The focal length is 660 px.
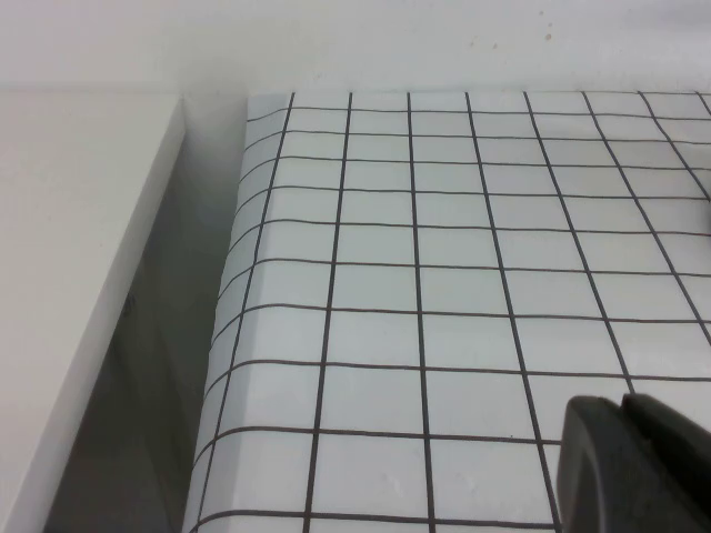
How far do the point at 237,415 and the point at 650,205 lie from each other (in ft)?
0.96

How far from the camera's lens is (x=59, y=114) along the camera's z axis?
20.60 inches

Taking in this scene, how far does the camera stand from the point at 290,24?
52.5cm

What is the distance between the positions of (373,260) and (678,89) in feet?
1.14

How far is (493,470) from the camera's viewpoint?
27.8 cm

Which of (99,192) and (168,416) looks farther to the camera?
(168,416)

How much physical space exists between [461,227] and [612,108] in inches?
8.34

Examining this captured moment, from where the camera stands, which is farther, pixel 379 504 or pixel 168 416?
pixel 168 416

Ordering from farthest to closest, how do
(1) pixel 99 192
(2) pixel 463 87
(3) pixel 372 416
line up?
(2) pixel 463 87 > (1) pixel 99 192 > (3) pixel 372 416

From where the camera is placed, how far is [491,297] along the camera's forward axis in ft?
1.19

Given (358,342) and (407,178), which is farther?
(407,178)

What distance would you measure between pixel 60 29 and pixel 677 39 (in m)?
0.49

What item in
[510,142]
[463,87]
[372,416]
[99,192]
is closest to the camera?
[372,416]

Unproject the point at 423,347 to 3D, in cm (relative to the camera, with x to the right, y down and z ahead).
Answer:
(3.3, 3.9, 33.2)

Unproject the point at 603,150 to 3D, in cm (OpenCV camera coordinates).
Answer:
(17.8, -8.6, 48.4)

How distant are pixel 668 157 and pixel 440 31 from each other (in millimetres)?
198

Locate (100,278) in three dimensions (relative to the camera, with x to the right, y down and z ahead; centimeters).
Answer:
(-14.3, 0.5, 37.4)

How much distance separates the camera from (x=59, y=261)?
0.39m

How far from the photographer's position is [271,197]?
0.44m

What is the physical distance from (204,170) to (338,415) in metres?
0.36

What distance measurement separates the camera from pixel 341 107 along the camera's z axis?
53.9 centimetres

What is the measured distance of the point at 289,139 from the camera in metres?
0.50

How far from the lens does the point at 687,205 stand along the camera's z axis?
1.410 ft
